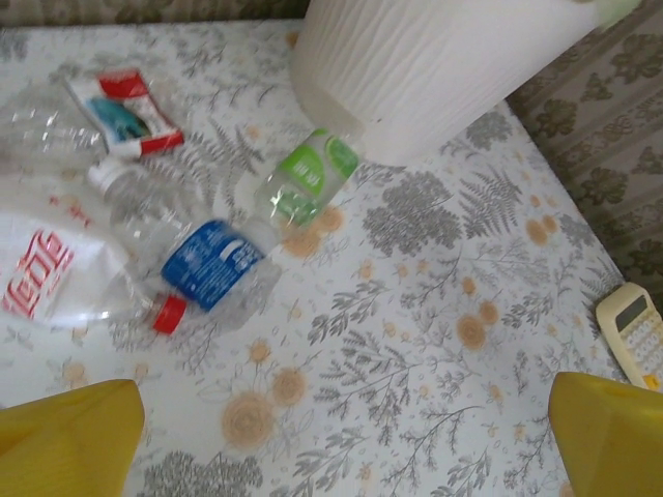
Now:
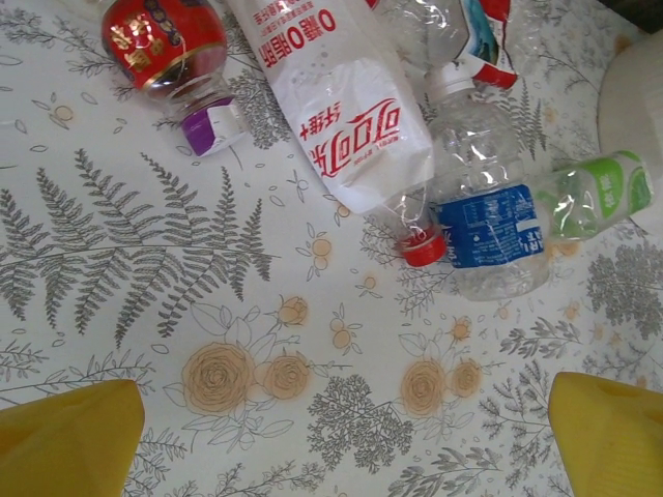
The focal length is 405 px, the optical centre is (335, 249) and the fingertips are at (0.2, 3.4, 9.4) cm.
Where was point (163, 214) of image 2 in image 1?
out of view
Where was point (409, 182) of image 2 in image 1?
[107, 279]
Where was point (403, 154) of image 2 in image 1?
[89, 260]
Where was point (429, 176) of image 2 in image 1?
[123, 262]
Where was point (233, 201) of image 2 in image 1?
out of view
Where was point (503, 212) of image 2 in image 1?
[201, 254]
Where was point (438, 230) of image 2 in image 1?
[171, 293]
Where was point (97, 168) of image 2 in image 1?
out of view
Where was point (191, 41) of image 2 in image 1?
out of view
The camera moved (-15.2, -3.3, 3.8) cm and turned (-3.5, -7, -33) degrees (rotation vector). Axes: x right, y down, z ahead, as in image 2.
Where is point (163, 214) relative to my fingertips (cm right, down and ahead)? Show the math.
Match in image 1: out of view, so can't triangulate
Depth ~ 22.0 cm
Right of the camera = (x - centre x) * depth / focal length = (163 - 335) * 22.0 / 405 = -9.3 cm
Down from the camera = (y - centre y) * depth / focal length = (214 - 249) * 22.0 / 405 = -1.9 cm
From the fingertips = (right, down, depth) - fingertips = (-9.3, -1.9, 22.0) - (0.2, 3.4, 9.4) = (-9.5, -5.3, 12.6) cm
If I closed now, would that point be between the fingertips? no
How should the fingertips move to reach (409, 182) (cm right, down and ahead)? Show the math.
Match in image 1: (107, 279)
Lens distortion: small
Corrected for the turn = (107, 279) rotated by (3.5, 7, 33) degrees = (190, 146)
Disparity in x = 190 - 409 = -219 px
Pixels from centre = 190 - 335 = -145 px
Depth = (focal length * move right - pixels from centre * move ahead) / disparity = (405 * (-15.2) - (-145) * 3.8) / (-219) = (-6156 - (-551)) / (-219) = -5605 / (-219) = 25.6 cm
Right of the camera = (x - centre x) * depth / focal length = (409 - 335) * 25.6 / 405 = 4.7 cm
Down from the camera = (y - centre y) * depth / focal length = (182 - 249) * 25.6 / 405 = -4.2 cm
From the fingertips = (right, down, depth) - fingertips = (4.7, -4.2, 25.6) - (0.2, 3.4, 9.4) = (4.5, -7.6, 16.2) cm
If I closed now, would that point be between the fingertips? no
